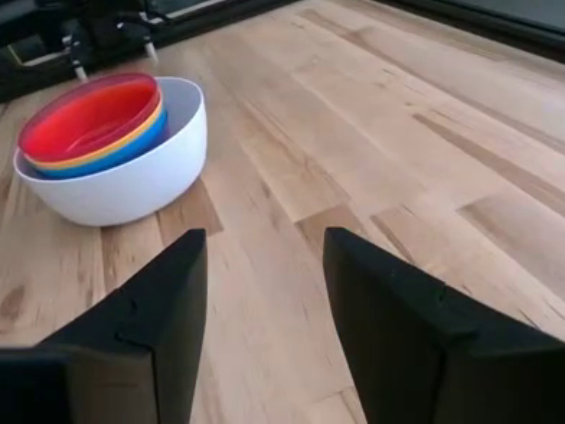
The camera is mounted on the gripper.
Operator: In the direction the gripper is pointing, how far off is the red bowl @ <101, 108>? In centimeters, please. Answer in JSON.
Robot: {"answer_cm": 32.4}
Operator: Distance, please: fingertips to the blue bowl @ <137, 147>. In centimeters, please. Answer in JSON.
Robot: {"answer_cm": 24.9}
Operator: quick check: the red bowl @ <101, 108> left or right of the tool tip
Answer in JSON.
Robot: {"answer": "left"}
